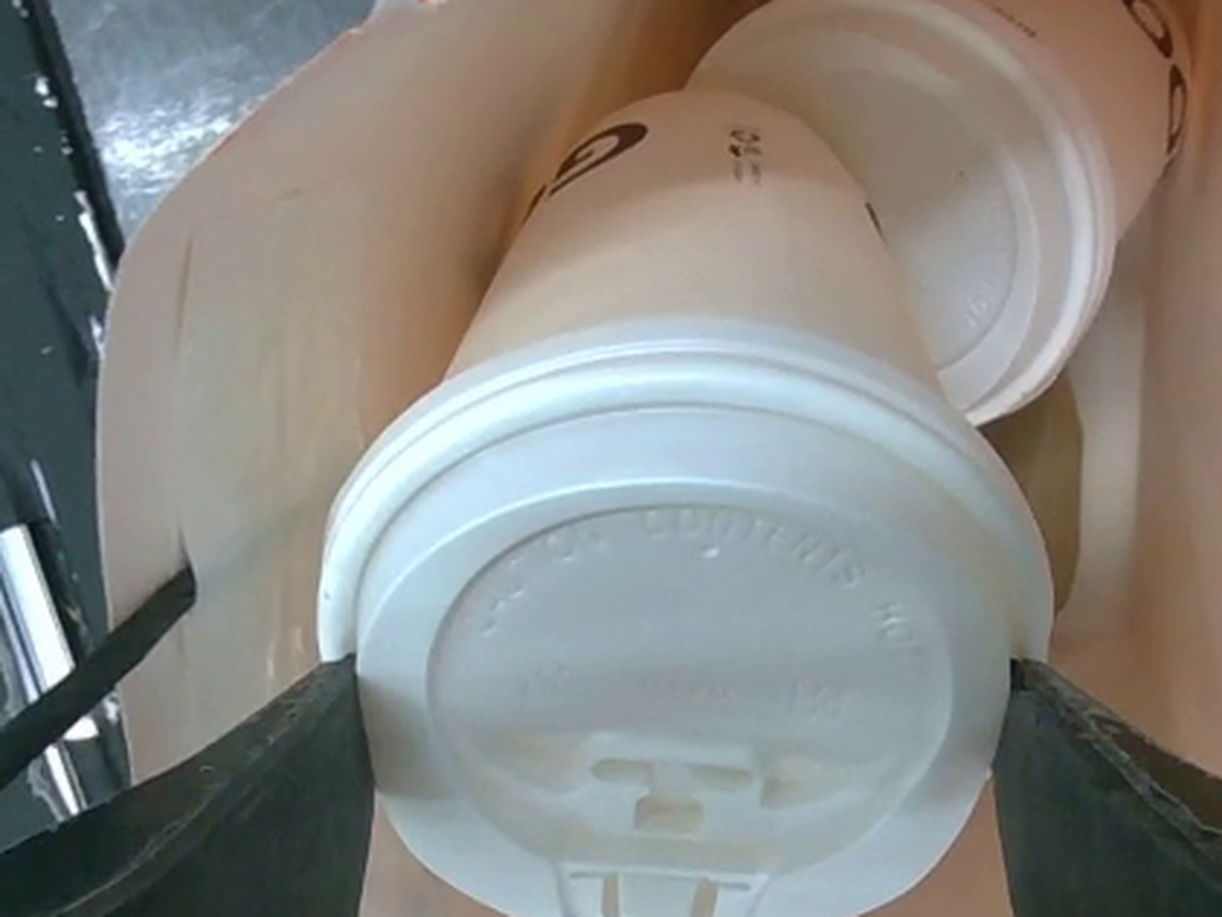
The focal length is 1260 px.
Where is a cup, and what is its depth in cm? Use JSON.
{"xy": [686, 599], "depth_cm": 13.2}
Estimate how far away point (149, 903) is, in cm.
8.3
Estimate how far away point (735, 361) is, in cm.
12.4
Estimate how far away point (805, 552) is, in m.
0.13
